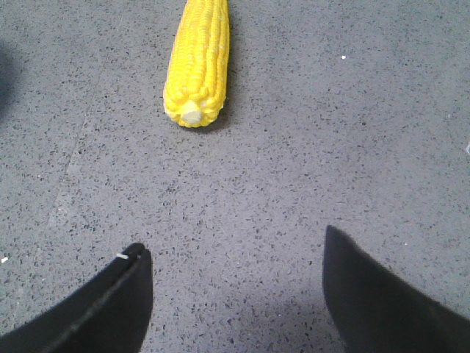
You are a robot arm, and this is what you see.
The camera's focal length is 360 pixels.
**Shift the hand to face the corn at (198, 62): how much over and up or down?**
3.0cm to the left and 4.9cm up

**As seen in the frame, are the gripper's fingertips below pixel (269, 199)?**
yes

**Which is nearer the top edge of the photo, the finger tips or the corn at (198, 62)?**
the corn at (198, 62)

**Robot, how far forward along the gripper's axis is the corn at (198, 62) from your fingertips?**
about 18.9cm

